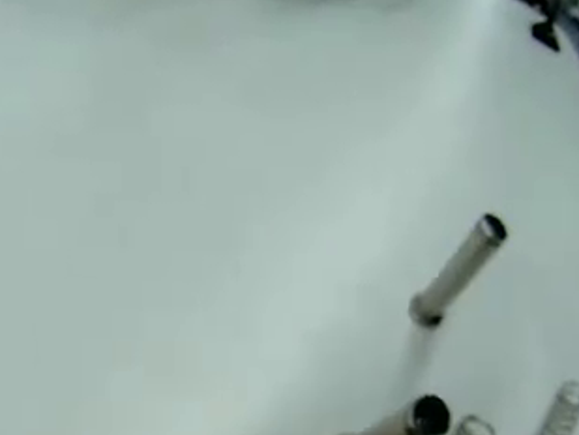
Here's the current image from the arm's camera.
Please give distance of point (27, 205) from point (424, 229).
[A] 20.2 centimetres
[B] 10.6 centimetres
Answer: [A]
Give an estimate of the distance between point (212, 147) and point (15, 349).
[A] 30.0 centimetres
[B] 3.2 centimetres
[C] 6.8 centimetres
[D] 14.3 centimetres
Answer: [D]
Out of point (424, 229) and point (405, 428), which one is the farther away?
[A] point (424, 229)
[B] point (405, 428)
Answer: [A]
